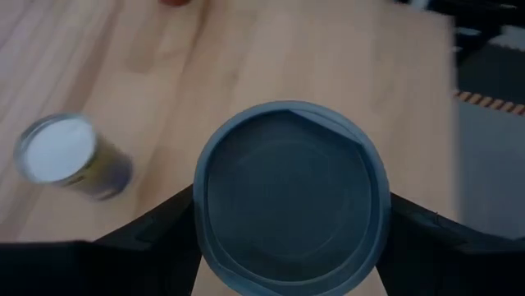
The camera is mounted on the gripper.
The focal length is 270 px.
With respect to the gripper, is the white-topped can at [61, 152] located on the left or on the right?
left
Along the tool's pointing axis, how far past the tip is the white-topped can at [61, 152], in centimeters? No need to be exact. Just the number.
13
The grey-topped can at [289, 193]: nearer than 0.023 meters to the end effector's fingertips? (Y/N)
Y
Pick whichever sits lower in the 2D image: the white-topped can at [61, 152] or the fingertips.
the fingertips
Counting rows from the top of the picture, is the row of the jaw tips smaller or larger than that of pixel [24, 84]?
larger
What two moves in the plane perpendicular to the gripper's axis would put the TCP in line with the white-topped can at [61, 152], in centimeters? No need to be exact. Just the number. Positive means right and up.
(-20, -3)
